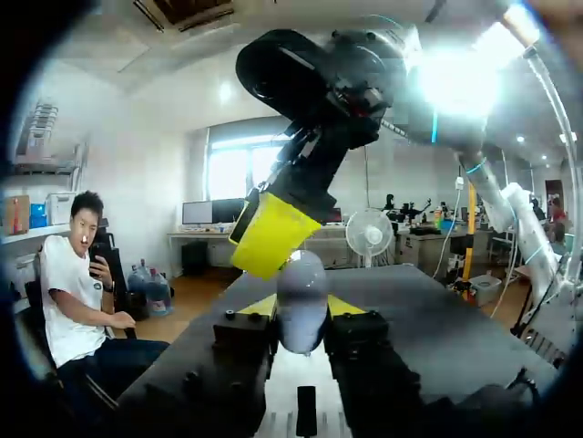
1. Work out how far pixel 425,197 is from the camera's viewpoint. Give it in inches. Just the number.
104.4
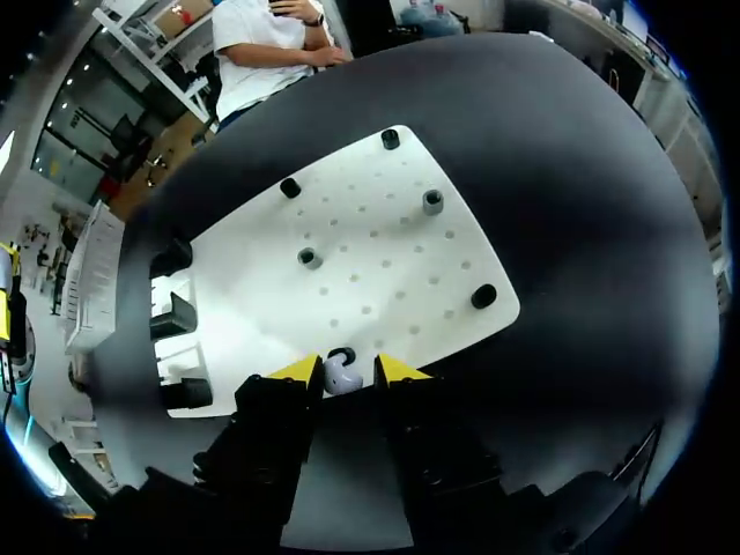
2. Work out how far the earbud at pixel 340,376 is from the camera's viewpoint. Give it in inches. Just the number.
3.9
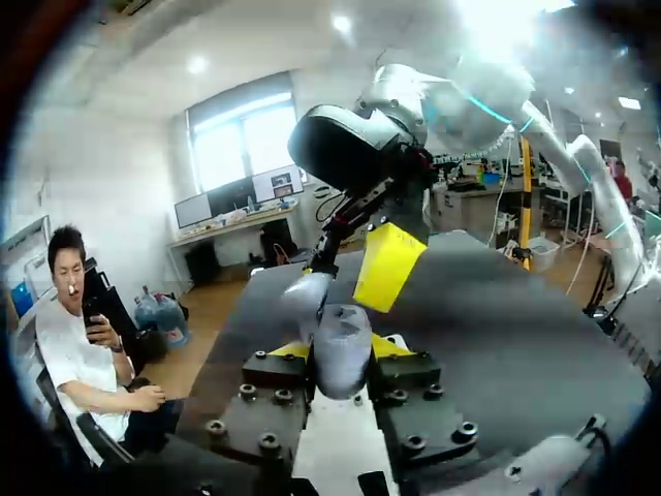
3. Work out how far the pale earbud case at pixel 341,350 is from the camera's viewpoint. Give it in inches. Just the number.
3.4
